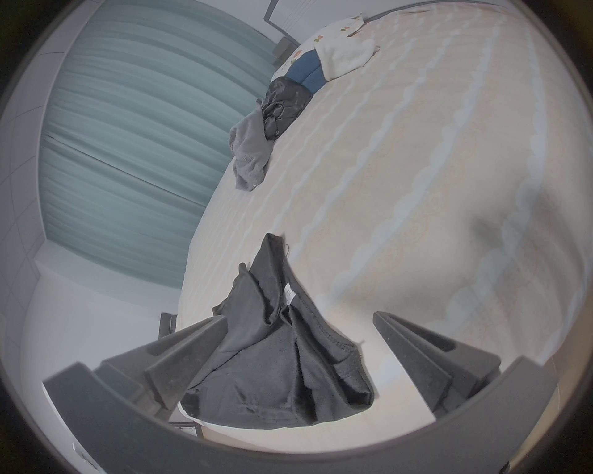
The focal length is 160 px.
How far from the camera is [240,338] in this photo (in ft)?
0.690

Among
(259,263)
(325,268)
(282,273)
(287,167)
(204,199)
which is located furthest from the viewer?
(204,199)

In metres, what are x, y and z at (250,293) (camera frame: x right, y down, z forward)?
(-0.070, 0.086, 0.231)

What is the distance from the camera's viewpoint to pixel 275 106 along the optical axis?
0.358 metres

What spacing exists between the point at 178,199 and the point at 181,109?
34.82 inches

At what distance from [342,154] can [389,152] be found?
66 millimetres

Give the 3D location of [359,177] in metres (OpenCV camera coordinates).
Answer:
(0.067, -0.064, 0.159)

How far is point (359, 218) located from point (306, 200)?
89mm

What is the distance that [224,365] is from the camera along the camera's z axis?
0.229 meters

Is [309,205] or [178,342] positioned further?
[309,205]

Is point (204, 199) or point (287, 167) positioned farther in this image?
point (204, 199)

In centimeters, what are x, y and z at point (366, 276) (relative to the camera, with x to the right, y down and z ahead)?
(5.7, 3.2, 12.1)

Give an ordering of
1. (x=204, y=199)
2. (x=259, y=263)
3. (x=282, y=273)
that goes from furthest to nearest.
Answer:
(x=204, y=199), (x=259, y=263), (x=282, y=273)

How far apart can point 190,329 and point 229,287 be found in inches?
11.15

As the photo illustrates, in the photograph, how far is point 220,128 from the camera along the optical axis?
3.964ft

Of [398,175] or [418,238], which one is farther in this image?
[398,175]

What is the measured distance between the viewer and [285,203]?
0.254 metres

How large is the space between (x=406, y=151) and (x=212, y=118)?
1653 mm

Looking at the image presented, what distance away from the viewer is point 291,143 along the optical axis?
0.326 meters

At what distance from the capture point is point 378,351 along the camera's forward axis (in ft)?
0.296

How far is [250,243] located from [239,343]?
17.7 cm

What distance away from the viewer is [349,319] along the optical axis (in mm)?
118

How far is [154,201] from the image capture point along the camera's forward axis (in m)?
1.342
